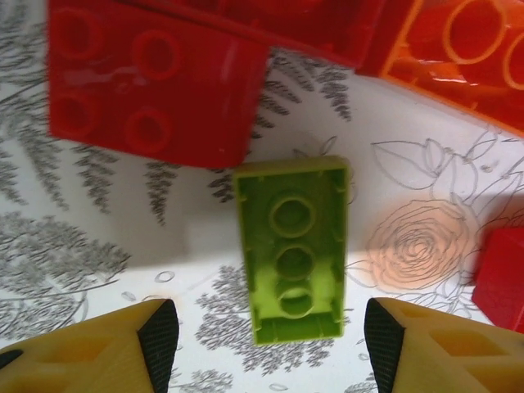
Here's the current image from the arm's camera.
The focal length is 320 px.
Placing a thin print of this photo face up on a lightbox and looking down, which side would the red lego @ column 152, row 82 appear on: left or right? Left.
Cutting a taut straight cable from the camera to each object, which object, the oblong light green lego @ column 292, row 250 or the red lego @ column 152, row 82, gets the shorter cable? The red lego.
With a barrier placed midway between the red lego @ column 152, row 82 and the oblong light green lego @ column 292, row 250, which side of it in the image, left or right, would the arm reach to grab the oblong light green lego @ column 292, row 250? Right.
